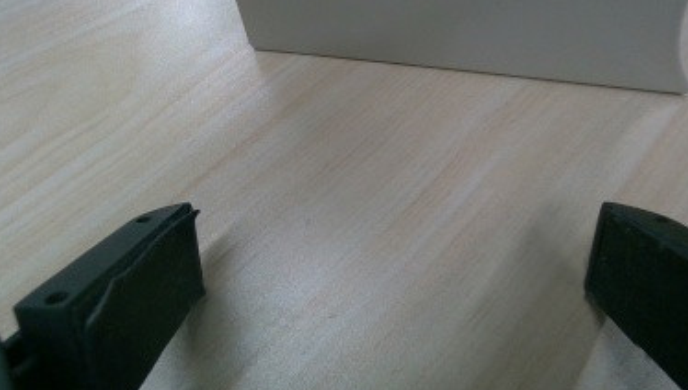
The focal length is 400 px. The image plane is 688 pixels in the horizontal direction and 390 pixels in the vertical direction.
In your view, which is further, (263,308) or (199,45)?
(199,45)

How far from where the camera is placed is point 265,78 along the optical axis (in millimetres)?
130

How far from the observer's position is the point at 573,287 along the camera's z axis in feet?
0.320

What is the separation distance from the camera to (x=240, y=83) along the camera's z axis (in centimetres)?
12.9

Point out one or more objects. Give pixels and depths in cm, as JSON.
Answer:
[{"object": "rack", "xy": [464, 26], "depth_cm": 11.6}]

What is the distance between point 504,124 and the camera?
120mm

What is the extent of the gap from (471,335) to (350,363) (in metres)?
0.029

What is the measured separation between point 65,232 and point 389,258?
0.086m

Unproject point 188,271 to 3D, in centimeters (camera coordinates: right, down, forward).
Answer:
(-3.1, 1.5, 8.1)

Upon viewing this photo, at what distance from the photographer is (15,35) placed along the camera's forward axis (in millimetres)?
140

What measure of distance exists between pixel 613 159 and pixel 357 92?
0.257ft

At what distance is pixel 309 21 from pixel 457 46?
0.046m

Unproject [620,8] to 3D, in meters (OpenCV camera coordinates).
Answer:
(0.073, -0.050, 0.103)

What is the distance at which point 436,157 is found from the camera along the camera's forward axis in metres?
0.115

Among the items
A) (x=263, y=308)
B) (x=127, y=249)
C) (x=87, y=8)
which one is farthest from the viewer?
(x=87, y=8)

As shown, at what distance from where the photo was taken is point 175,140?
0.392ft

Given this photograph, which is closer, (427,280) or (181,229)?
(181,229)

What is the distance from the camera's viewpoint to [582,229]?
0.343 ft
